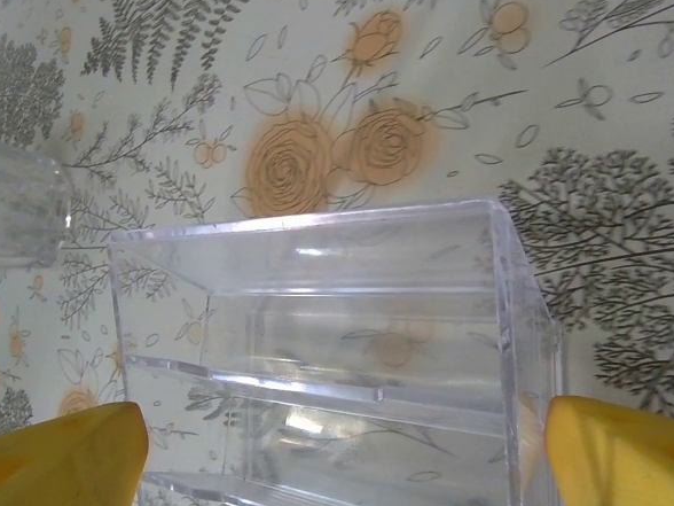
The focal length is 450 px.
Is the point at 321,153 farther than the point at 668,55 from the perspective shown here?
Yes

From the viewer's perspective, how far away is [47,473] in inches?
2.57

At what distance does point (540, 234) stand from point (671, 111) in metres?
0.043

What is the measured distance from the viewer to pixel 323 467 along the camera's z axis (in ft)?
0.501

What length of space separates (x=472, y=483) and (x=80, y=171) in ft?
0.786

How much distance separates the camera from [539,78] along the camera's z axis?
0.418ft

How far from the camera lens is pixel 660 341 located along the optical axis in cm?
10.8

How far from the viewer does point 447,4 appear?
5.65 inches

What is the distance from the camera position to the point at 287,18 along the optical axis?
17.8cm

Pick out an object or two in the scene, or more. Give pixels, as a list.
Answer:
- clear plastic box (327,321)

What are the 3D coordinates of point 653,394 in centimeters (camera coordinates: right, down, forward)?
(7.8, 3.5, 10.8)

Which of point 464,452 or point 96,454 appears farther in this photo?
point 464,452

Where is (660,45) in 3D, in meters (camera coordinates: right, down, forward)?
(0.083, -0.053, 0.113)

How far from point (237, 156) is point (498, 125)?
103mm

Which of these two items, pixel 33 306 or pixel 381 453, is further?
pixel 33 306

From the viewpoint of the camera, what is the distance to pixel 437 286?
135mm

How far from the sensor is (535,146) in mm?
127

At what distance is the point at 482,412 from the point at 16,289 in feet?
0.901
